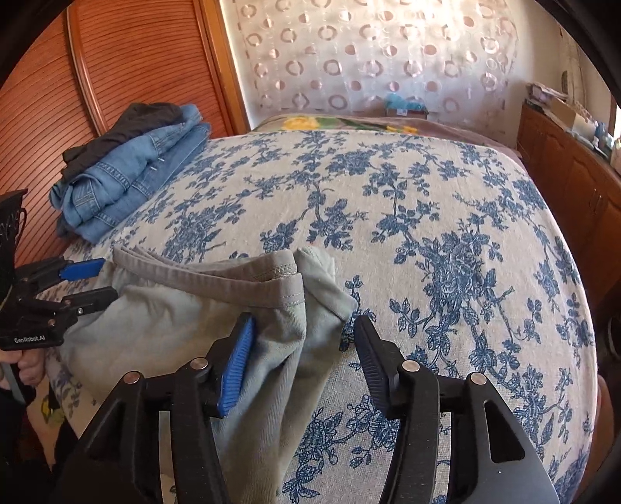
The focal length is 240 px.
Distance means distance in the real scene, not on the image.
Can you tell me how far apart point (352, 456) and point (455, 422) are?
0.186 ft

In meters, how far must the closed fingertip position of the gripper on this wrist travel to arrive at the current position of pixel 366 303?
0.038

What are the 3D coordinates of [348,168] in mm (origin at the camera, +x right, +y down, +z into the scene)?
(49, -97, 247)

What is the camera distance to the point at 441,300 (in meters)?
0.129

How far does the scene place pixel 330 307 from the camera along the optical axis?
12.2 cm

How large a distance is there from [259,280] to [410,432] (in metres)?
0.103

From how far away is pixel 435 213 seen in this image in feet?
0.593

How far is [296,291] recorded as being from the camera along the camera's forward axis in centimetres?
11.4

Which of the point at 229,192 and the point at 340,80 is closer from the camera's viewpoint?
the point at 229,192

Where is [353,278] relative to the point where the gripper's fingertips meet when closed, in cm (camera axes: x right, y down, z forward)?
(3.1, -2.3, 2.3)

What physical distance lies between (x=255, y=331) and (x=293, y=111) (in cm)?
221.4

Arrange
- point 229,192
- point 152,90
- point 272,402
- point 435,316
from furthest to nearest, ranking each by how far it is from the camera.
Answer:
1. point 152,90
2. point 229,192
3. point 435,316
4. point 272,402

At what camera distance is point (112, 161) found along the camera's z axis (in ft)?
0.754

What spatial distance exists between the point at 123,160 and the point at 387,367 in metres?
0.366

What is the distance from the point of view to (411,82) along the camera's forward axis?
1.337m

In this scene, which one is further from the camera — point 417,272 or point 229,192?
point 229,192

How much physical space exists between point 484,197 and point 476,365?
0.564ft

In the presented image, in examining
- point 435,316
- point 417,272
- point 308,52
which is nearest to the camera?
point 435,316

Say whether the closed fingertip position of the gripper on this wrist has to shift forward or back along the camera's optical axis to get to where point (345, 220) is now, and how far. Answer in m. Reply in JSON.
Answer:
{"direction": "forward", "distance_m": 0.061}

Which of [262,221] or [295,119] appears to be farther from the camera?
[295,119]

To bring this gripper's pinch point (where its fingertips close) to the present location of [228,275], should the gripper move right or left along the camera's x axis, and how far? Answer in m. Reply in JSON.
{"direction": "left", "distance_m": 0.046}

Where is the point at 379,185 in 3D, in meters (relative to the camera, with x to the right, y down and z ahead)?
(0.073, -0.069, 0.217)

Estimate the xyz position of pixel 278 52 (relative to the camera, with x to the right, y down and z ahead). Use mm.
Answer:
(-214, -1720, 1457)

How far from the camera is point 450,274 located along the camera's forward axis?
14.0 centimetres

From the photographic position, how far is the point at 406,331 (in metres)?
0.122

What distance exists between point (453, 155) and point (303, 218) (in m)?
0.225

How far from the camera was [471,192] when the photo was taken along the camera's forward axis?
19.3 cm
